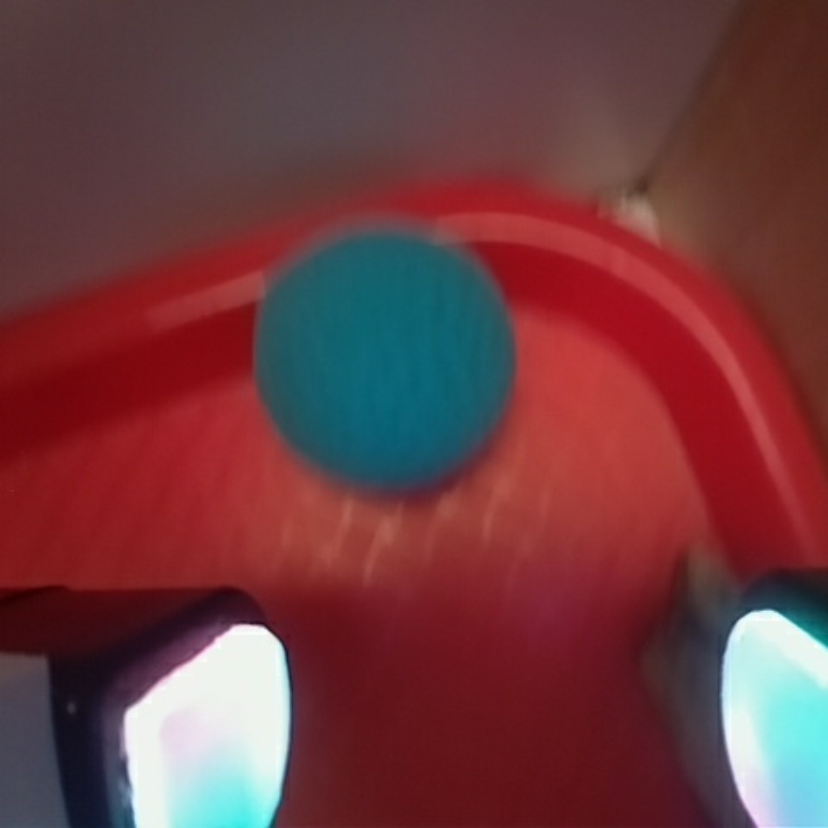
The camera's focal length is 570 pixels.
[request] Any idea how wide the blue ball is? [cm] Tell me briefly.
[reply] roughly 4 cm
